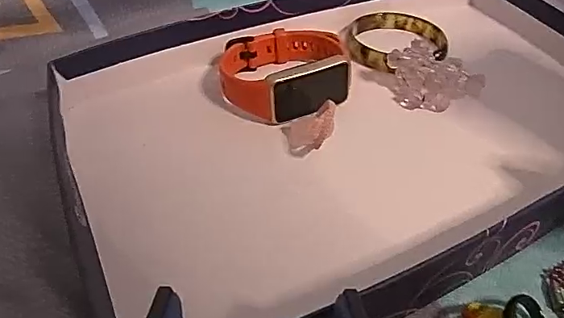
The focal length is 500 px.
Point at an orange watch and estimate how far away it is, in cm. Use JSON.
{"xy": [291, 94], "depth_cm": 22.1}
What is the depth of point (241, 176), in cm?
20.8
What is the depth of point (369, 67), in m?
0.265
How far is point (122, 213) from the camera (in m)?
0.196
